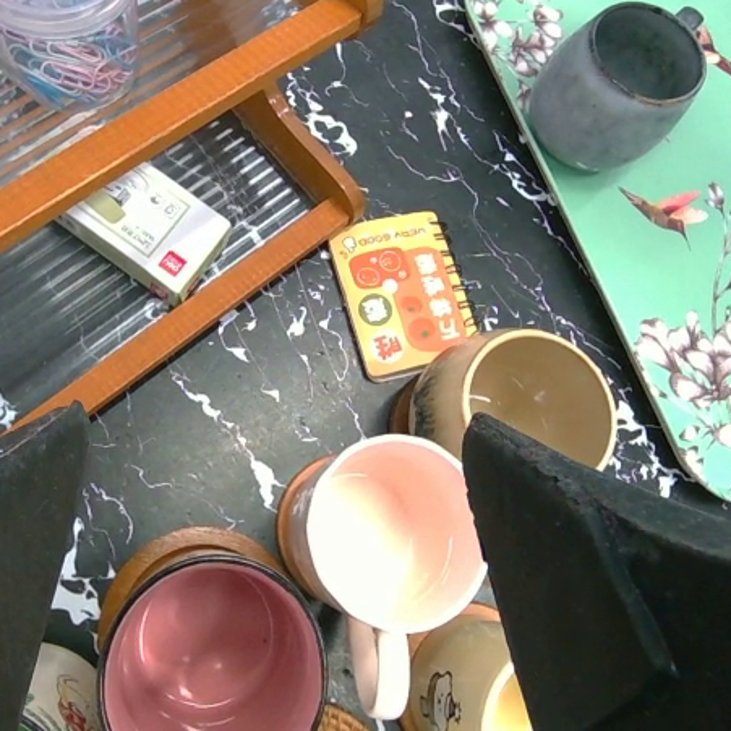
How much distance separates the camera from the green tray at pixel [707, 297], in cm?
Looks like 45.9 centimeters.
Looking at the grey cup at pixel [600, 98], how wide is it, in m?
The grey cup at pixel [600, 98]: about 0.089 meters.
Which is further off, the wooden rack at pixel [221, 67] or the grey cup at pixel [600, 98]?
The grey cup is farther.
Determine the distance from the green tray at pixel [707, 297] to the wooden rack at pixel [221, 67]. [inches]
roughly 15.5 inches
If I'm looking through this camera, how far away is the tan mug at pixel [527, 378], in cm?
Depth: 36.3 centimeters.
